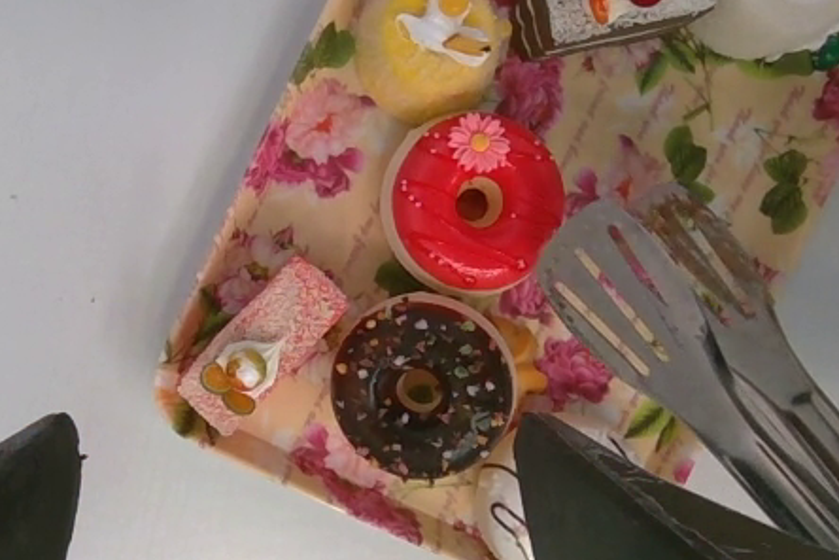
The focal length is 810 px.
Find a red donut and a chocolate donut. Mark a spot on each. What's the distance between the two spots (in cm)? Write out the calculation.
Red donut: pixel (471, 192), depth ≈ 30.9 cm
Chocolate donut: pixel (422, 375), depth ≈ 29.2 cm
Gap in the image plane ≈ 7.2 cm
Depth gap = 30.9 - 29.2 = 1.7 cm
Straight-line distance = √(gap in the image plane² + depth gap²) = √(7.2² + 1.7²) = 7.4 cm
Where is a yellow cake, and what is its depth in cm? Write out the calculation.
Location: (433, 31)
Edge pixels: (357, 70), (504, 21)
Apparent span = √((504 - 357)² + (70 - 21)²) = 155 px
Physical span ≈ 5.5 cm
Depth = focal length × physical span / apparent span = 810 × 5.5 / 155 = 28.7 cm
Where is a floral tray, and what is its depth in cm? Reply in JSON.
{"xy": [650, 114], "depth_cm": 32.7}
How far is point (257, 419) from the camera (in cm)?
32.2
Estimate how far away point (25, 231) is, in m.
0.309
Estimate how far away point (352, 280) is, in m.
0.320
